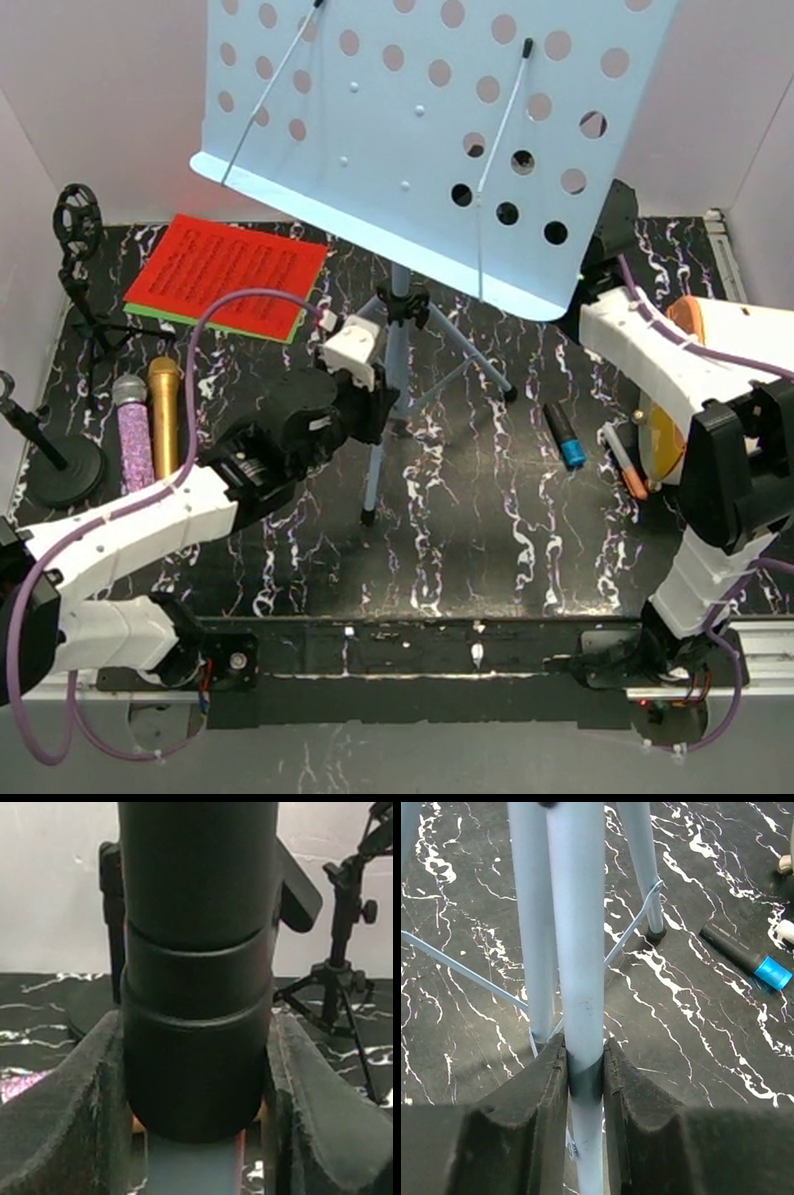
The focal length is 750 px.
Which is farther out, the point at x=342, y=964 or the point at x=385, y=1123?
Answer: The point at x=342, y=964
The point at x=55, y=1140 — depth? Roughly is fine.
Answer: 3 in
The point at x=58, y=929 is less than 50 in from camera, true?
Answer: Yes
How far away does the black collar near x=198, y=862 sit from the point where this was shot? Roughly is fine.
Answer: 4 in
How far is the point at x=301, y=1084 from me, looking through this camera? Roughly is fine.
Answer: 4 in
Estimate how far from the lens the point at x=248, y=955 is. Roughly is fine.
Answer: 4 in
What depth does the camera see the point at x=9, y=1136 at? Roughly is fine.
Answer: 3 in
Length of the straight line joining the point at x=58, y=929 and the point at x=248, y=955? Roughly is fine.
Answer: 29 in
